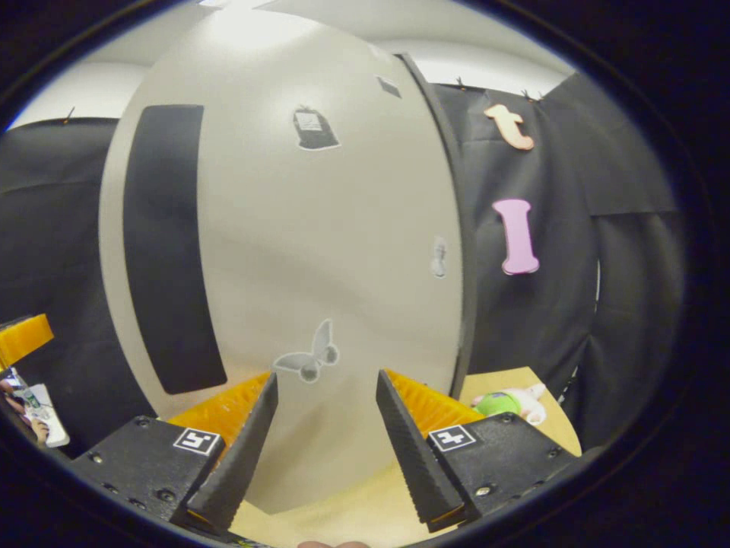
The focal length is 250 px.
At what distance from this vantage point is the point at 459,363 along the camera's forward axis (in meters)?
0.313

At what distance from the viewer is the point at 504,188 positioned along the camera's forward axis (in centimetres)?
61.7

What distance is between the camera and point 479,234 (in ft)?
2.143

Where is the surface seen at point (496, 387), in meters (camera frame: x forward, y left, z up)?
(0.553, -0.396, -0.352)

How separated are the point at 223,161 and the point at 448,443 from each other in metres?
0.178

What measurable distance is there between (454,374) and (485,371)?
48.6 centimetres

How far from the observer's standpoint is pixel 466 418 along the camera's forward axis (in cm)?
8.4

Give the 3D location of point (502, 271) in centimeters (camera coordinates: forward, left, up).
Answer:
(64.3, -41.1, 1.1)

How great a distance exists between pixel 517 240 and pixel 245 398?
75.9 centimetres

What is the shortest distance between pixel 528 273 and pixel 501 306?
0.141 metres

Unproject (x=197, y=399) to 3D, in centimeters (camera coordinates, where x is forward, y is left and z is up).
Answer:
(9.2, 8.7, -7.9)

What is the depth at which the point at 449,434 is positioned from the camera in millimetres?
68

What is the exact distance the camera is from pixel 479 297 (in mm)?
668

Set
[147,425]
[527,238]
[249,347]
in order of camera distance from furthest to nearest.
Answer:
[527,238] → [249,347] → [147,425]

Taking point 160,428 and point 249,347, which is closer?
point 160,428

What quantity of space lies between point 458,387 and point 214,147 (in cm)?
41.4

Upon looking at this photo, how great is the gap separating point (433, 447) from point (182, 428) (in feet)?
0.302

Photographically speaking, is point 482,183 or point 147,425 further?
point 482,183

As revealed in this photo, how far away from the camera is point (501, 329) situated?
25.80 inches

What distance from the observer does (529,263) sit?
24.22 inches

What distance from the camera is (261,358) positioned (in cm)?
12.6

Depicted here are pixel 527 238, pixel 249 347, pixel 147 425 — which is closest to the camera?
pixel 147 425

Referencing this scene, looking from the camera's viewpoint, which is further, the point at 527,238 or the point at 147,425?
the point at 527,238
